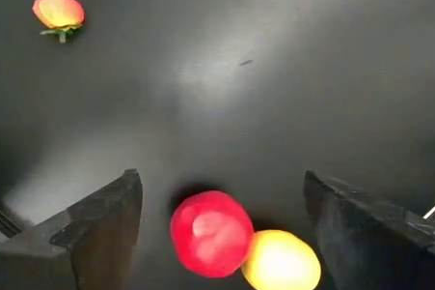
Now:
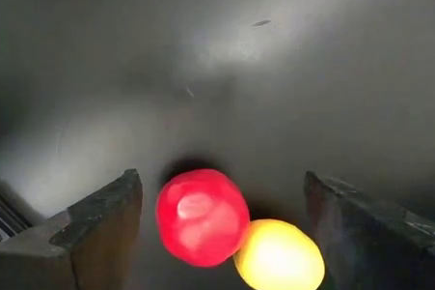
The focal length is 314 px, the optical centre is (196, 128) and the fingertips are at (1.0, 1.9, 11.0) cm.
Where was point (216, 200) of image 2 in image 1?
[224, 216]
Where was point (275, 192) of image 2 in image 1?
[273, 205]
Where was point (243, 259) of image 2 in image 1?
[250, 267]
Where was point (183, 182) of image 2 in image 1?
[194, 203]
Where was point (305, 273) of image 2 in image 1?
[303, 275]
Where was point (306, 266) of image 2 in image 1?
[304, 269]
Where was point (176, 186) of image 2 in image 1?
[188, 208]
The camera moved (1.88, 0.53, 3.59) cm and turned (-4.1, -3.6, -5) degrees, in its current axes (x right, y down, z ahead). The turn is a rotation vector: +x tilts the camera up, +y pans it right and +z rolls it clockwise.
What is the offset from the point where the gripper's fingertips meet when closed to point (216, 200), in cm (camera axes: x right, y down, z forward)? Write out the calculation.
In image 1: (224, 216)
Lens distortion: small
Corrected for the turn = (224, 216) rotated by (4.1, 3.6, 5) degrees = (237, 196)
Shift in x = 237 - 216 = 21 px
Pixels from centre = 237 - 196 = 41 px
Depth = (focal length · move right - pixels from centre · move ahead) / shift = (314 · 1.88 - 41 · 3.59) / 21 = (590.32 - 147.19) / 21 = 443.13 / 21 = 21.1 cm
Right of the camera = (x - centre x) · depth / focal length = (216 - 196) · 21.1 / 314 = 1.3 cm
Down from the camera = (y - centre y) · depth / focal length = (200 - 128) · 21.1 / 314 = 4.8 cm
From the fingertips = (right, down, depth) - fingertips = (1.3, 4.8, 21.1) - (1.0, 1.9, 11.0) = (0.3, 2.9, 10.1) cm
Between the fingers? no
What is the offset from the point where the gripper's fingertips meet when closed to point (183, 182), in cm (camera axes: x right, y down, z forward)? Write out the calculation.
In image 1: (194, 203)
Lens distortion: small
Corrected for the turn = (194, 203) rotated by (4.1, 3.6, 5) degrees = (208, 180)
Shift in x = 208 - 183 = 25 px
Pixels from centre = 208 - 196 = 12 px
Depth = (focal length · move right - pixels from centre · move ahead) / shift = (314 · 1.88 - 12 · 3.59) / 25 = (590.32 - 43.08) / 25 = 547.24 / 25 = 21.9 cm
Right of the camera = (x - centre x) · depth / focal length = (183 - 196) · 21.9 / 314 = -0.9 cm
Down from the camera = (y - centre y) · depth / focal length = (182 - 128) · 21.9 / 314 = 3.8 cm
From the fingertips = (right, down, depth) - fingertips = (-0.9, 3.8, 21.9) - (1.0, 1.9, 11.0) = (-1.9, 1.9, 10.9) cm
Between the fingers? no
